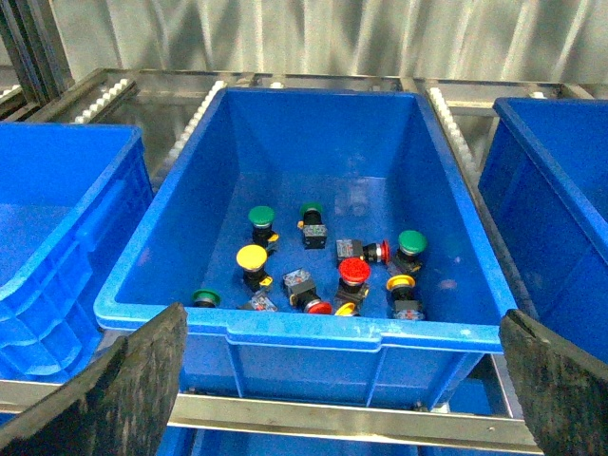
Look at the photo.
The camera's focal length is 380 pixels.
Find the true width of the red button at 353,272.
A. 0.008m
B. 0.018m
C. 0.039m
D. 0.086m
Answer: C. 0.039m
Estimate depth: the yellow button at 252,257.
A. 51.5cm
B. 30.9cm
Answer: A. 51.5cm
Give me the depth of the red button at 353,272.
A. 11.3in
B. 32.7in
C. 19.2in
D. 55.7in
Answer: C. 19.2in
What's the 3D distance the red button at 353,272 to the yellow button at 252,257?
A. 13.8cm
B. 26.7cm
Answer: A. 13.8cm
